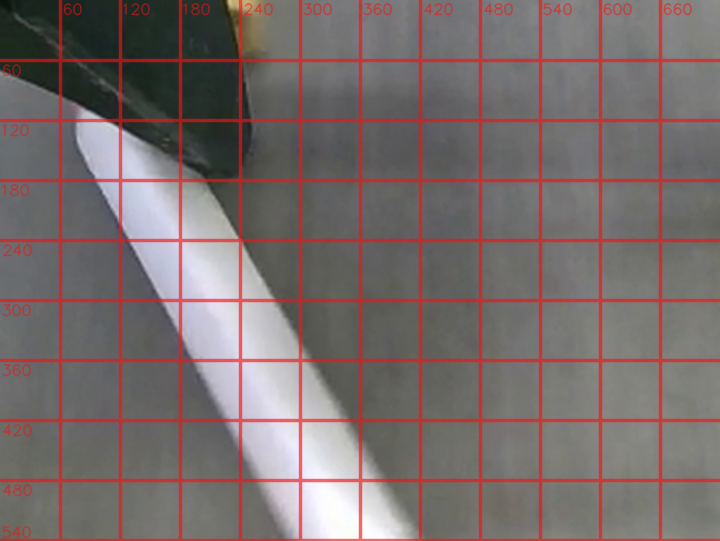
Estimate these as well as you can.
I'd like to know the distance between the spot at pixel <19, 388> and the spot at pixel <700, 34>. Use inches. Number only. 4.6
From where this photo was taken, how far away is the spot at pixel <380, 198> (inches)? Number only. 5.9
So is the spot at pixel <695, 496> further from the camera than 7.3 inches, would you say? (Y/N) N
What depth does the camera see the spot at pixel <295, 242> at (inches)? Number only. 5.8
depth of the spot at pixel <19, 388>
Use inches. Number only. 5.6
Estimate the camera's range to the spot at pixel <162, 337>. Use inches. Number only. 5.7
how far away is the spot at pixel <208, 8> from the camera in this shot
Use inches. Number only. 5.3
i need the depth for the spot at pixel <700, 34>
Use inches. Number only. 6.3
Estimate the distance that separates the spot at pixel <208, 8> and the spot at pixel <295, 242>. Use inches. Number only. 1.3
